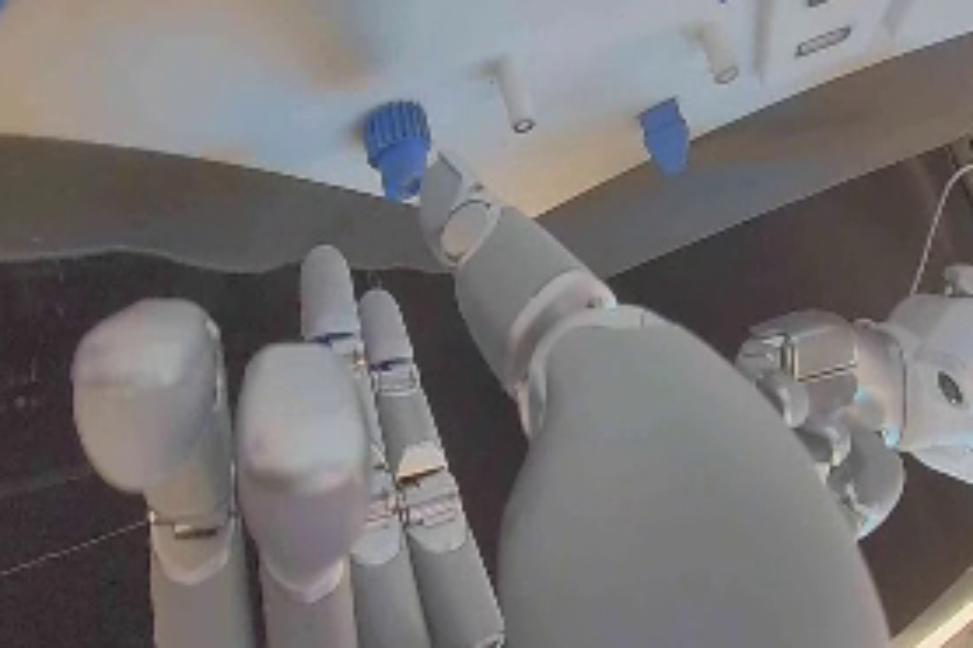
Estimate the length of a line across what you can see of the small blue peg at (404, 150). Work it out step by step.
Real span ≈ 2.0 cm
Endpoints: (369, 160), (430, 144)
Apparent span = √((430 - 369)² + (160 - 144)²) = 63 px
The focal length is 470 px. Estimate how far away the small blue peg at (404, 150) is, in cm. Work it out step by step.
Distance from the camera = focal length · real span / apparent span = 470 · 2.0 / 63 = 14.9 cm
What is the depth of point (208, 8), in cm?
7.8
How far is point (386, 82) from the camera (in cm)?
13.1
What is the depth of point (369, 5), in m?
0.099
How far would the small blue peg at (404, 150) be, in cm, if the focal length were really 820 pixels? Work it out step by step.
Distance from the camera = focal length · real span / apparent span = 820 · 2.0 / 63 = 26.0 cm
